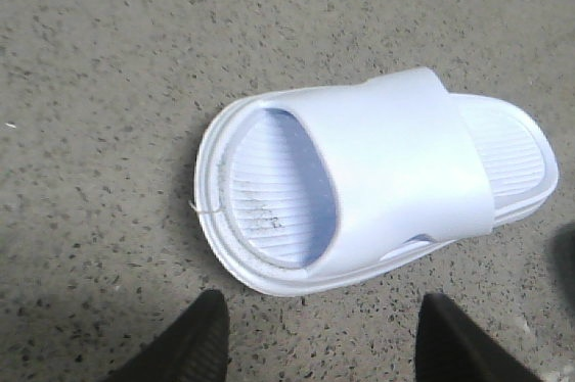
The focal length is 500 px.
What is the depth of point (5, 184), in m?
0.183
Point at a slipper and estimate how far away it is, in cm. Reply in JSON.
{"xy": [328, 186], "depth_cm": 21.0}
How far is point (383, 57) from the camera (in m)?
0.323
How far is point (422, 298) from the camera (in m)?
0.261
